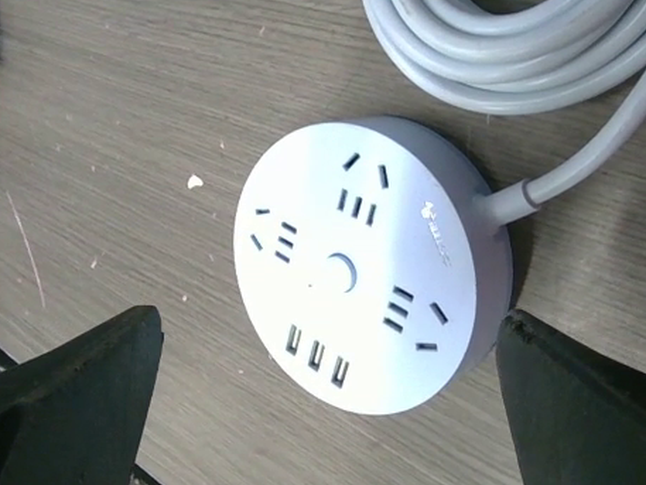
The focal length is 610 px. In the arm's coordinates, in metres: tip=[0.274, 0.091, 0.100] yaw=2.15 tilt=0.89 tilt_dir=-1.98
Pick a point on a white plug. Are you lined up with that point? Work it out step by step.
White plug: pixel (375, 263)
Spot straight below the gripper: (429, 275)
Error right in the picture ≈ -0.021 m
Error up in the picture ≈ 0.002 m
Picture right, in the arm's axes = (cos(yaw), sin(yaw)) = (cos(2.15), sin(2.15)) = (-0.547, 0.837)
Picture up, in the arm's axes = (-sin(yaw), cos(yaw)) = (-0.837, -0.547)
Move = error right · picture right + error up · picture up = -0.021 · (-0.547, 0.837) + 0.002 · (-0.837, -0.547) = (0.010, -0.019) m
New position = tip + move = (0.274, 0.091) + (0.010, -0.019) = (0.284, 0.072) m
Distance to move = √(0.010² + (-0.019)²) = 0.021 m
Lined up (within 0.02 m)? 0.021 ≥ 0.02, so no
